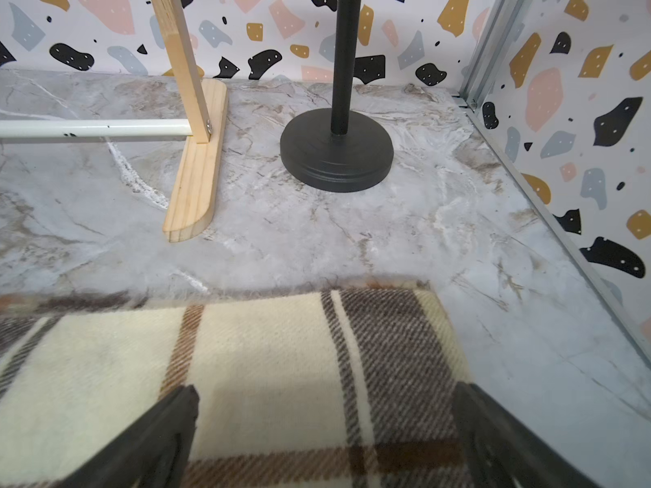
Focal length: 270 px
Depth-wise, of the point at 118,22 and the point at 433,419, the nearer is the point at 433,419.
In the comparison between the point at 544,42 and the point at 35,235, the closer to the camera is the point at 35,235.
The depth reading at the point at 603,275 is 10.2 inches.
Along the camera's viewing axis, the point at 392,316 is 5.7 inches out.
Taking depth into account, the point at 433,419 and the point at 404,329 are 1.5 inches apart.
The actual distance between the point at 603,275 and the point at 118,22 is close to 23.7 inches.
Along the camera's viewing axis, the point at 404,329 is 5.6 inches out.
